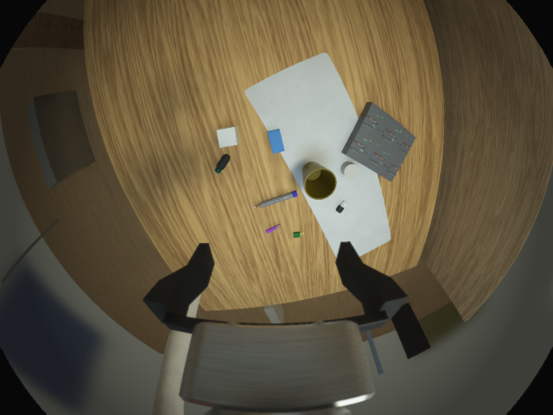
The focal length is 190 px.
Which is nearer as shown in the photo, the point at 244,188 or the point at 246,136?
the point at 246,136

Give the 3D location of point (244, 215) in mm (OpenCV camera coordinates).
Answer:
(-87, 22, 509)

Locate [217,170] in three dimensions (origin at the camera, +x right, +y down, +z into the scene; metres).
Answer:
(-0.137, -0.085, 0.425)

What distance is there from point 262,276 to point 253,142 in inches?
17.35

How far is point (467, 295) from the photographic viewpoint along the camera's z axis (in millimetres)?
393

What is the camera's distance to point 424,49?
28.0 cm

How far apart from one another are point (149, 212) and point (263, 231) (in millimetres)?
350

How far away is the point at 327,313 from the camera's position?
2380 millimetres

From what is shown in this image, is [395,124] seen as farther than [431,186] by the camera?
No

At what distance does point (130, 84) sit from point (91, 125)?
1480 mm

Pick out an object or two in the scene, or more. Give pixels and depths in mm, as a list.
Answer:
- battery [273,228]: 522 mm
- cube [228,136]: 368 mm
- cylinder [349,169]: 430 mm
- cup [318,181]: 450 mm
- block [276,141]: 401 mm
- marker [277,199]: 473 mm

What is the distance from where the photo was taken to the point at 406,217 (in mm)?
544

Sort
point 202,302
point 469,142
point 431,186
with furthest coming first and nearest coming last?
1. point 202,302
2. point 431,186
3. point 469,142

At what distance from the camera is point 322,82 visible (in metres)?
0.351

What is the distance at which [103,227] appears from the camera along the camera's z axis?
4.958 feet

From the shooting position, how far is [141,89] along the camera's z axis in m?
0.321

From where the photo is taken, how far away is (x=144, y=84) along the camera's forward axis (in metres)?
0.317

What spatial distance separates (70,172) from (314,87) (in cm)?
177.6
